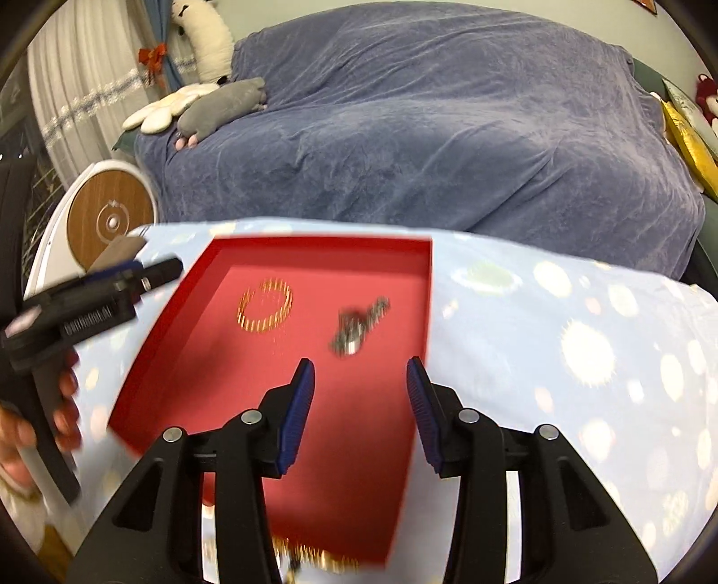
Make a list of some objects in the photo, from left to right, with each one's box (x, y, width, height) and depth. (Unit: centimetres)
red box: [109, 236, 323, 328], 22.7 cm
white plush toy: [123, 83, 96, 51], 78.2 cm
gray plush toy: [175, 77, 92, 73], 86.6 cm
gold beaded jewelry: [237, 278, 56, 55], 25.3 cm

